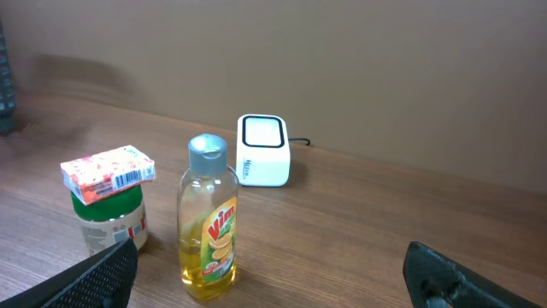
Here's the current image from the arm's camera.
Keeping the gripper fixed, to line up with it the bottle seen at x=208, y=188 would have to be pushed in this view to the right.
From the camera's view, the white barcode scanner is located, with respect to the hand, on the left.
Distance to the camera of the white barcode scanner, compared with the bottle: farther.
